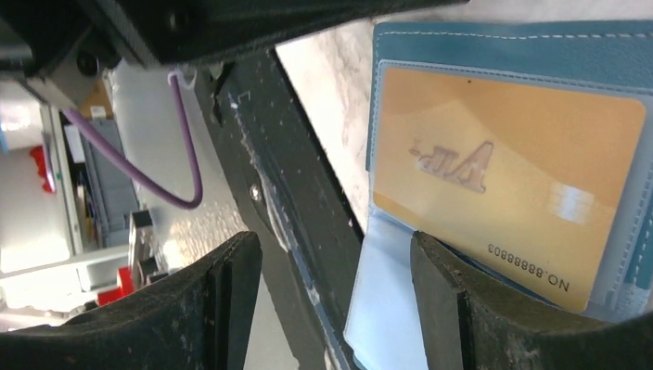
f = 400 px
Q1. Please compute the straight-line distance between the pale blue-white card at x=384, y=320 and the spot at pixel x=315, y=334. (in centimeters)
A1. 8.6

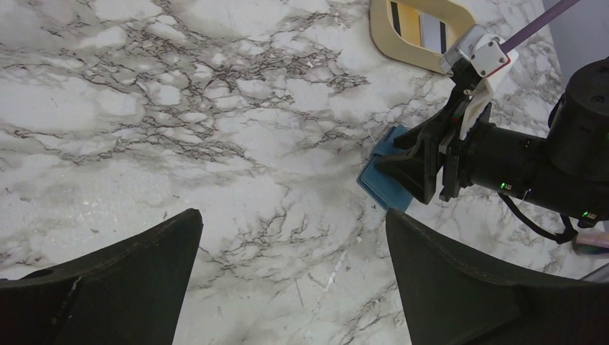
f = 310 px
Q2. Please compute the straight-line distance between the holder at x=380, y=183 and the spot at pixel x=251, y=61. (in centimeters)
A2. 20.9

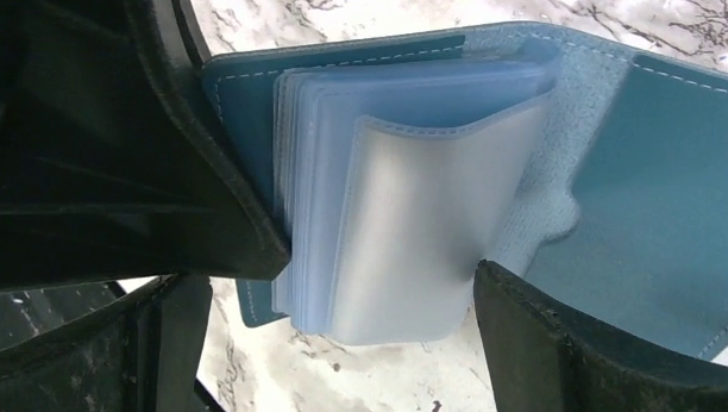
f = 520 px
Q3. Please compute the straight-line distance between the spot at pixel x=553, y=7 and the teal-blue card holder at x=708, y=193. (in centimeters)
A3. 12.9

